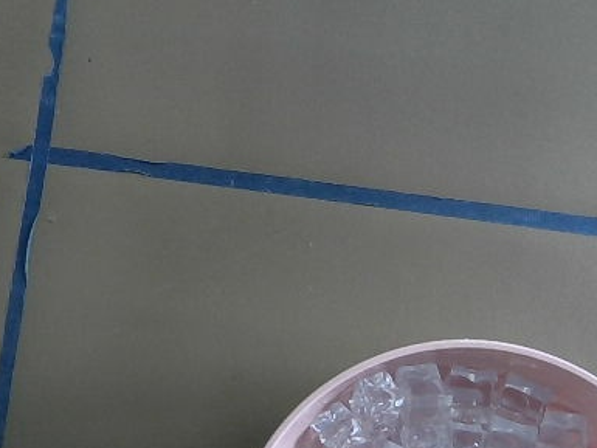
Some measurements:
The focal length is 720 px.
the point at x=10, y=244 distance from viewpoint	42.6cm
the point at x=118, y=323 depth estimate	41.4cm
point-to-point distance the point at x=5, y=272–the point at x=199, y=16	18.6cm
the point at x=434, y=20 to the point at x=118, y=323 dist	24.7cm
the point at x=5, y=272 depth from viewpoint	42.5cm
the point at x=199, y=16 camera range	42.2cm
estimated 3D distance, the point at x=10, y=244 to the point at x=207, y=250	11.7cm
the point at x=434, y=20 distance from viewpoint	40.4cm
